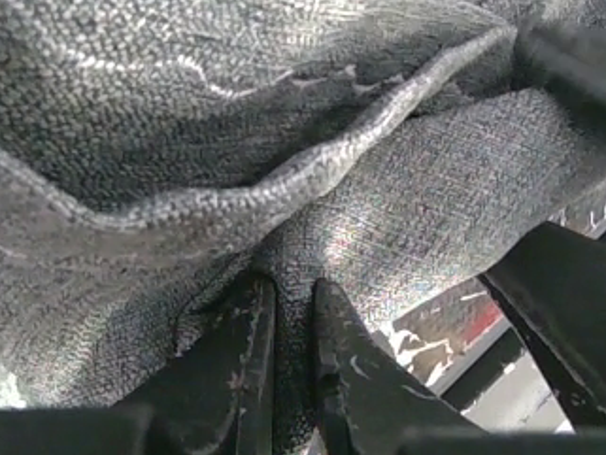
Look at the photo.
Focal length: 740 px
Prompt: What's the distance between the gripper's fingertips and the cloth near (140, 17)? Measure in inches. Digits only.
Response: 2.7

